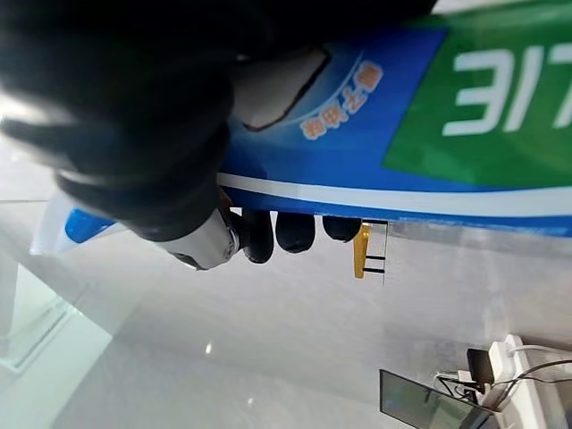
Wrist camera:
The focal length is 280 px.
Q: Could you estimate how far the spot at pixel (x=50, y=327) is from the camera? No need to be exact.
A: approximately 67 in
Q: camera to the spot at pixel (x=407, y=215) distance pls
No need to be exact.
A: approximately 3 in
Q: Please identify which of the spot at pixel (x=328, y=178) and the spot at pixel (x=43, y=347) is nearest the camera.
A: the spot at pixel (x=328, y=178)
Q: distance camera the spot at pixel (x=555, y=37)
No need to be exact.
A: approximately 2 in
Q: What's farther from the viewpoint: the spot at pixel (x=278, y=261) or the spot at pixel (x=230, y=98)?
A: the spot at pixel (x=278, y=261)
